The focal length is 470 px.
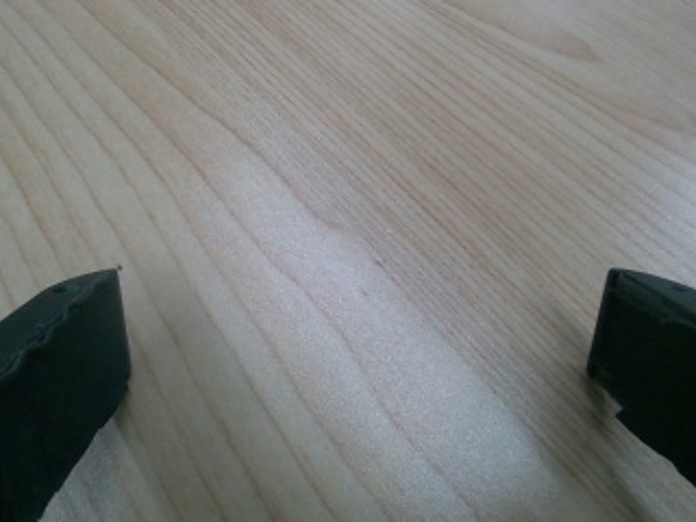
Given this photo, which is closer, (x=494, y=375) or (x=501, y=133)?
(x=494, y=375)

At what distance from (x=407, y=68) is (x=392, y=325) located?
76mm

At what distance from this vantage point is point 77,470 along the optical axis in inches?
3.32

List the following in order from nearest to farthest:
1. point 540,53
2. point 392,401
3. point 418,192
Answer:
point 392,401 < point 418,192 < point 540,53

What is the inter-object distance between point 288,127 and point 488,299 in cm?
6.6

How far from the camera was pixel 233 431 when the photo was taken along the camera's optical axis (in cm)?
8.9

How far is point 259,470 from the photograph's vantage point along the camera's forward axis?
86 millimetres

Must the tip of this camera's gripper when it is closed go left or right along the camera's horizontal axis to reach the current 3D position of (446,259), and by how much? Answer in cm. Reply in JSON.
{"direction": "right", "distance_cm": 2.0}

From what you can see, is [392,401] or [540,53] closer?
[392,401]

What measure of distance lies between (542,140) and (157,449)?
0.377 feet

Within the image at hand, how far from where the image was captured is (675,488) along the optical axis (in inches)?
3.50

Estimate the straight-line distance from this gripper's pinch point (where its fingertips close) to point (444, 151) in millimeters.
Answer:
42

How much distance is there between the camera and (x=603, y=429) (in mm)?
93

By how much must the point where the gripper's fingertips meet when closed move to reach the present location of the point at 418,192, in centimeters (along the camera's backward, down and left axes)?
(-0.3, -2.3, -1.5)

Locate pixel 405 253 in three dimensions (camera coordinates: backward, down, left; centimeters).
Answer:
(-10.8, -0.2, -1.3)

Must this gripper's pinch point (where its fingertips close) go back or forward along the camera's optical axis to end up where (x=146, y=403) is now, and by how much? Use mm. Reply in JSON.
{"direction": "back", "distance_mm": 22}

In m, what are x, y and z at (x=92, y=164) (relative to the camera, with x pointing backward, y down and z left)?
(-0.115, -0.024, 0.064)

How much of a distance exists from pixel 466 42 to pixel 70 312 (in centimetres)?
12.7

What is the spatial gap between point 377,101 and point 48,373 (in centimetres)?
10.1

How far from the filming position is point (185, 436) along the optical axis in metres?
0.088

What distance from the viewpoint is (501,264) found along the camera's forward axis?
0.353 feet

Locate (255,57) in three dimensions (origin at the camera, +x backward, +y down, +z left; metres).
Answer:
(-0.134, -0.058, 0.026)

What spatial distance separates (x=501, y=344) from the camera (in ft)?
0.326

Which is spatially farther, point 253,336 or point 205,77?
point 205,77

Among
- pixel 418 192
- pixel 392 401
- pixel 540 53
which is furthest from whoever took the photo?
pixel 540 53

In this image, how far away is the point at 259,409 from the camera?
0.091 m

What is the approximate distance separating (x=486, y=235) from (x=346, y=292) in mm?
35
